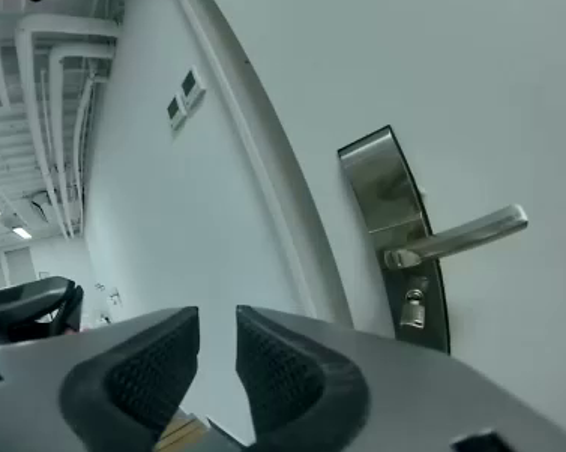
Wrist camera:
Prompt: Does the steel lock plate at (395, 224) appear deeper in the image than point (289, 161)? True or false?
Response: False.

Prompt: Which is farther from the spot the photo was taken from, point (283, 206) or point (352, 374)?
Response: point (283, 206)

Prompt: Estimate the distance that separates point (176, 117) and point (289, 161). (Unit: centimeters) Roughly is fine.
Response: 43

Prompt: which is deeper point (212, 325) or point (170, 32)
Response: point (212, 325)

